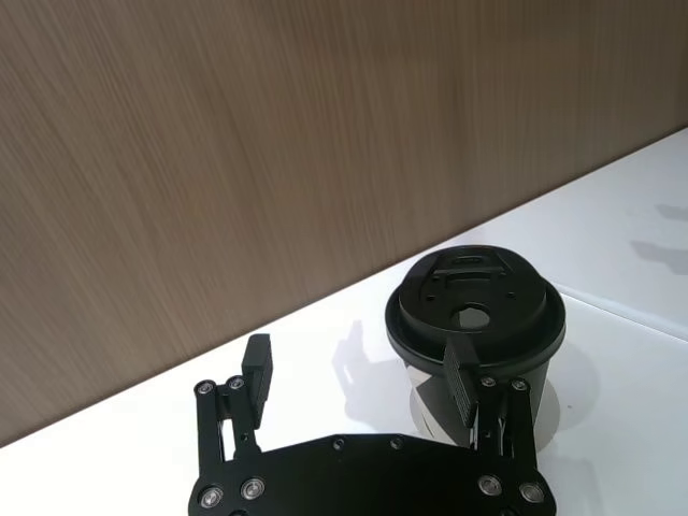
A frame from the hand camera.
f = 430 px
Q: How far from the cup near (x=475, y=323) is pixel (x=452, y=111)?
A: Roughly 0.250 m.
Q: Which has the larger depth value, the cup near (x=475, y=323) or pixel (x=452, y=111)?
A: Pixel (x=452, y=111).
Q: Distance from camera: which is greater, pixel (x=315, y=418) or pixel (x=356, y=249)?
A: Pixel (x=356, y=249).
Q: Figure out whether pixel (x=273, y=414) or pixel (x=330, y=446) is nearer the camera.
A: Pixel (x=330, y=446).
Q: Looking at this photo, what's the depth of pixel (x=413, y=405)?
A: Roughly 0.300 m.
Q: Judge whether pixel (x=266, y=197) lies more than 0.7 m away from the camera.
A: No.
